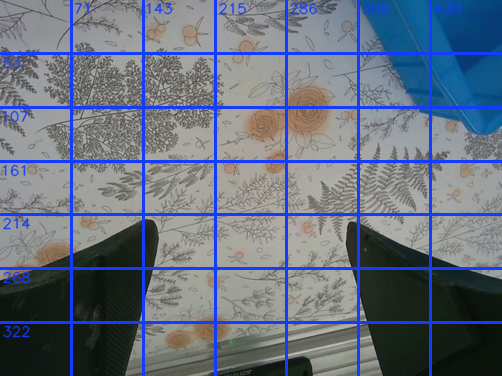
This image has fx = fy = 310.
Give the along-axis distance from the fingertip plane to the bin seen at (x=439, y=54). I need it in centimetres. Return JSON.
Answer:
{"estimate_cm": 12}
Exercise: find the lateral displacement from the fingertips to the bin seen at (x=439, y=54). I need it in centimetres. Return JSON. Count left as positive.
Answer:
{"left_cm": -13}
